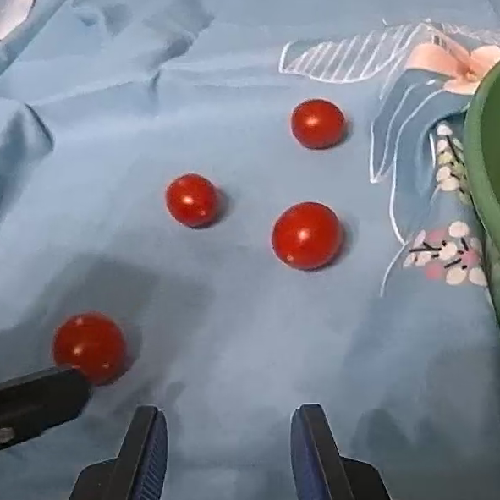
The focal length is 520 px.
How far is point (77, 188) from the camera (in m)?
0.31
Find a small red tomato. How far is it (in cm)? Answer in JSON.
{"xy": [309, 234], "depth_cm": 21.3}
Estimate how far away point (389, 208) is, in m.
0.24
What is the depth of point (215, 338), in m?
0.22
